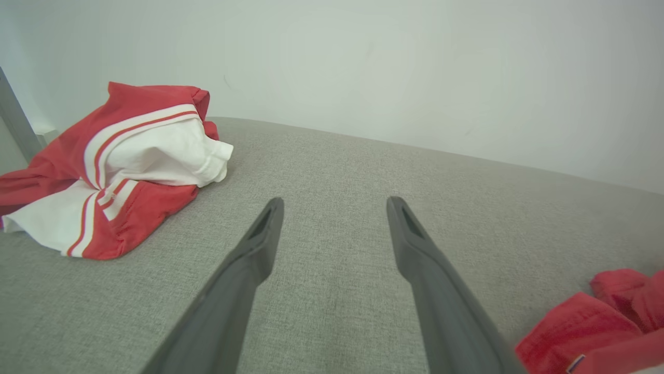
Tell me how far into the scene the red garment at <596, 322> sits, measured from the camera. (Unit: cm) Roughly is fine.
17cm
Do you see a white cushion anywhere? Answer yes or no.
no
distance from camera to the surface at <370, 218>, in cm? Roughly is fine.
26cm
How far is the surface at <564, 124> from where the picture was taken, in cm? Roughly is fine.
55cm
